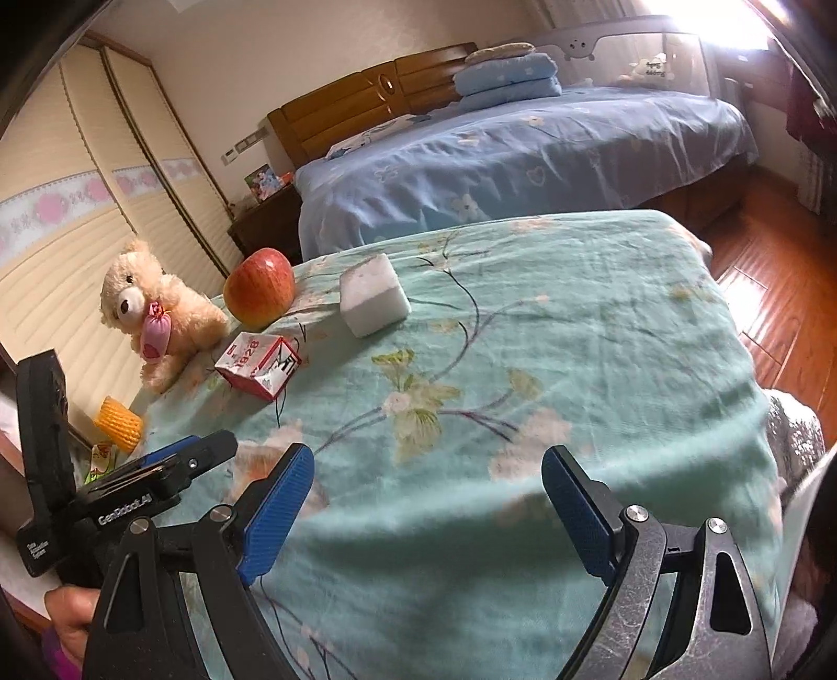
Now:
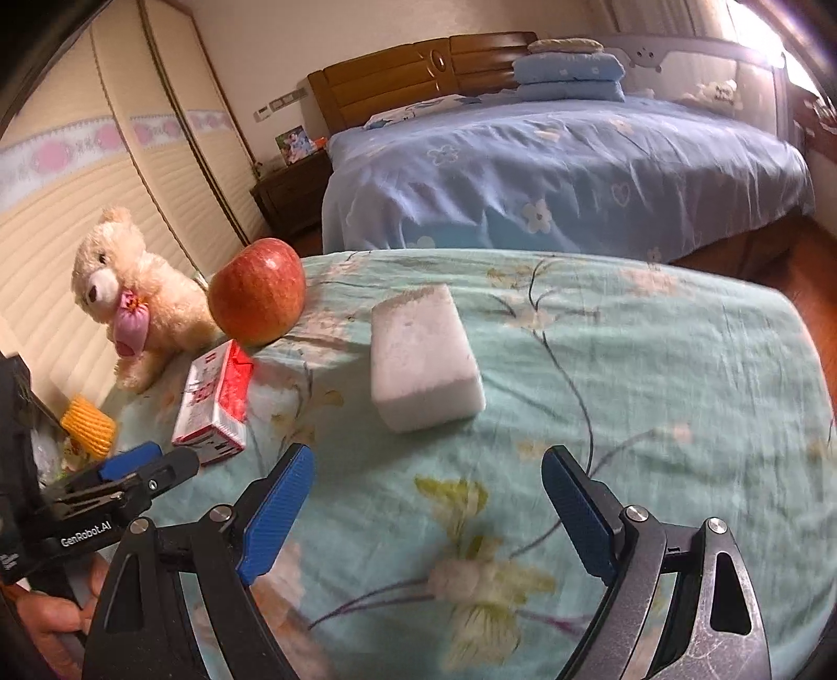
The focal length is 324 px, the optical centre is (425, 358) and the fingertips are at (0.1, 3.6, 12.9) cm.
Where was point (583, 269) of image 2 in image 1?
[482, 229]
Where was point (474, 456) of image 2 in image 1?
[406, 338]
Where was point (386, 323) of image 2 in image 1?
[348, 278]
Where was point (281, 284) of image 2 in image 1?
[277, 276]
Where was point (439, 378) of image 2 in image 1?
[378, 292]
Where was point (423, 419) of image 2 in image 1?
[373, 323]
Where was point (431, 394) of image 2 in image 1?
[373, 300]
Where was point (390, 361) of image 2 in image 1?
[350, 294]
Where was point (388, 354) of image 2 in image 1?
[349, 292]
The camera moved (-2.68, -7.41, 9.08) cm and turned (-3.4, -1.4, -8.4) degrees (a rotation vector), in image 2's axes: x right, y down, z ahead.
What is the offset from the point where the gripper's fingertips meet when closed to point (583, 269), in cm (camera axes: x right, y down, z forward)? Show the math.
Same point in image 1: (482, 229)
Lens distortion: too large to triangulate
Estimated depth ≈ 19.9 cm
Right of the camera ≈ 10.9 cm
Down from the camera ≈ -6.2 cm
Offset = (right, down, depth) − fingertips = (10.9, -6.2, 19.9) − (0.1, 3.6, 12.9) = (10.8, -9.8, 7.0) cm
Is that point where the fingertips would close? no
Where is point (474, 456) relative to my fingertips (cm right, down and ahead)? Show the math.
Same point in image 1: (406, 338)
Lens distortion: small
With the camera's turn undone = (406, 338) rotated by (3.4, 1.4, 8.4) degrees = (418, 317)
Disparity in y = 317 − 456 = -139 px
Pixels from centre = 317 − 358 = -41 px
Depth = (focal length × move down − pixels from centre × move ahead) ÷ disparity = (324 × (-7.41) − (-41) × 9.08) ÷ (-139) = (-2400.84 − (-372.28)) ÷ (-139) = -2028.56 ÷ (-139) = 14.6 cm
Right of the camera ≈ 2.3 cm
Down from the camera ≈ 4.6 cm
Offset = (right, down, depth) − fingertips = (2.3, 4.6, 14.6) − (0.1, 3.6, 12.9) = (2.2, 1.0, 1.7) cm
Is that point where the fingertips would close? maybe
